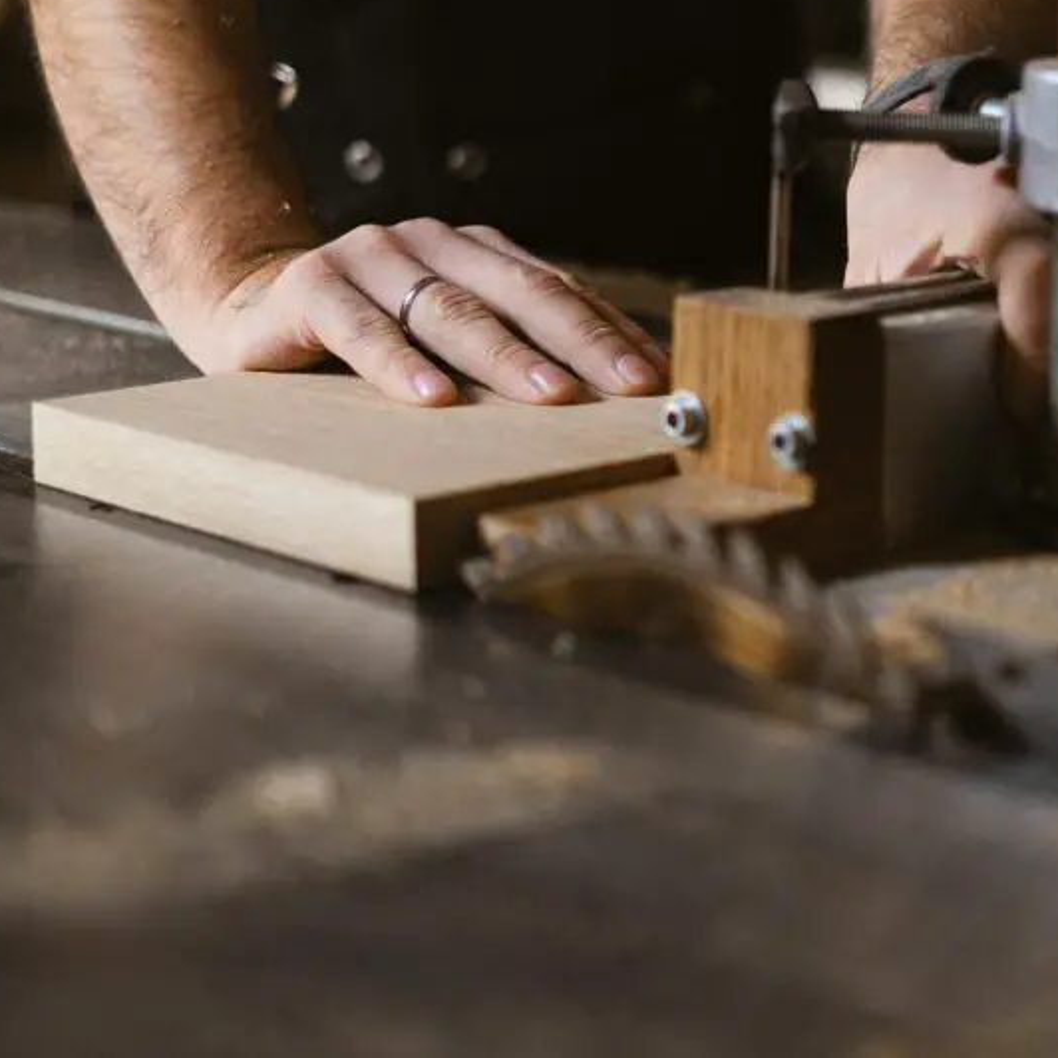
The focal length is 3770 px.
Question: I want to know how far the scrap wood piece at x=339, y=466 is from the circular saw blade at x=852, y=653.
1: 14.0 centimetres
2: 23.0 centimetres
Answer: 2

